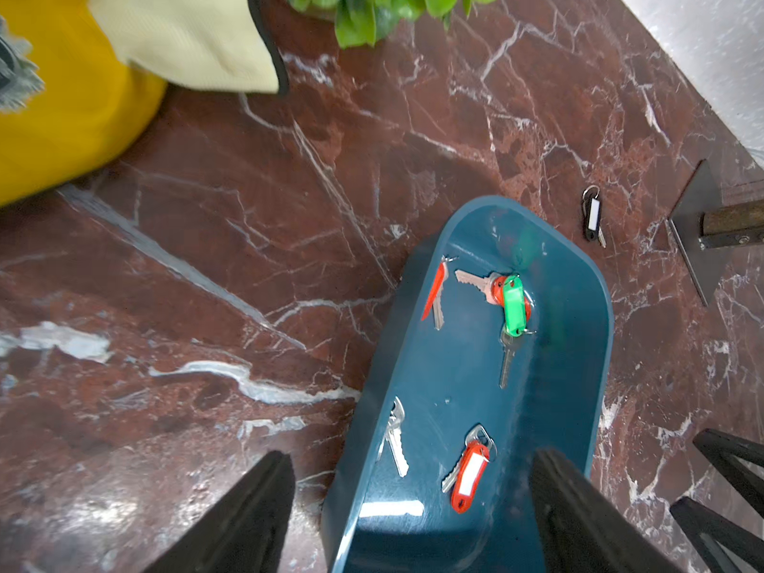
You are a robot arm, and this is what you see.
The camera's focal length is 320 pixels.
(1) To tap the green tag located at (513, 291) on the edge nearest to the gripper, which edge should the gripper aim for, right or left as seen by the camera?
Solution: left
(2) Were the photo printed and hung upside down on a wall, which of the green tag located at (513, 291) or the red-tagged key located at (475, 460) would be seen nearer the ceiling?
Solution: the red-tagged key
